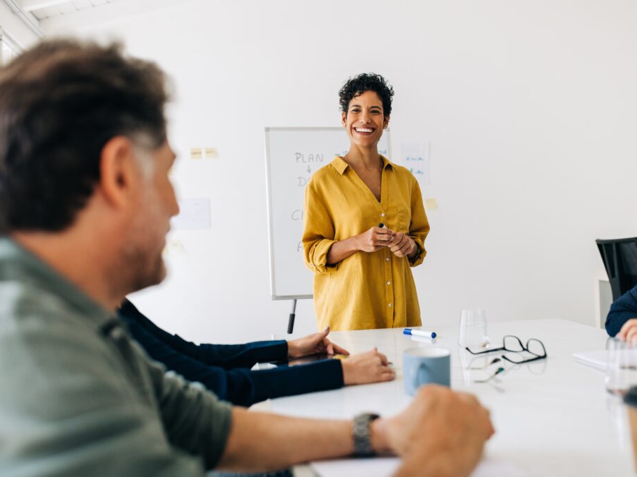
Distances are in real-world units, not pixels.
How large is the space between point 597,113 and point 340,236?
2949 mm

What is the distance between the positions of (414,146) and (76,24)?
270 centimetres

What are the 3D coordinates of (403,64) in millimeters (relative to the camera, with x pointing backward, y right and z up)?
(-3777, 647, 1330)

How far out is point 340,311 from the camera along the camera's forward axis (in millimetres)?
2019

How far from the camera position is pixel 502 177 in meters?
3.81

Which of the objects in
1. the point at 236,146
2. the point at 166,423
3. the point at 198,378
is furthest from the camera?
the point at 236,146

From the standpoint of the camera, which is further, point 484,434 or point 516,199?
point 516,199

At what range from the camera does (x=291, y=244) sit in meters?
3.36

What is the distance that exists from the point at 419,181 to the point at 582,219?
1.36m

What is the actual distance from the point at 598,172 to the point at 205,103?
3.11 m

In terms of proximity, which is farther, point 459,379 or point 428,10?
point 428,10

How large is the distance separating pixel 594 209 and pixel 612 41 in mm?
1334

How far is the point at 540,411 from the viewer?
0.93m

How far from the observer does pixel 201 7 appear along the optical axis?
3.76 metres

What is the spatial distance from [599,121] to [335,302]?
3.08 metres

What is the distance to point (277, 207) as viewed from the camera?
132 inches

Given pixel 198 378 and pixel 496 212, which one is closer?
pixel 198 378

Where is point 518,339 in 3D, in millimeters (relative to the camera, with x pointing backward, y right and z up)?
(-1422, 576, -292)

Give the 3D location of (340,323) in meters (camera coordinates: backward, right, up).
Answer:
(-2.01, 0.09, -0.35)

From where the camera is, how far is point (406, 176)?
7.27 feet

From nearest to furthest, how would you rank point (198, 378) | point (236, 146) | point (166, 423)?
point (166, 423)
point (198, 378)
point (236, 146)

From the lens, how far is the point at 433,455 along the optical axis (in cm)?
66

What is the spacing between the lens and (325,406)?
1.01 m
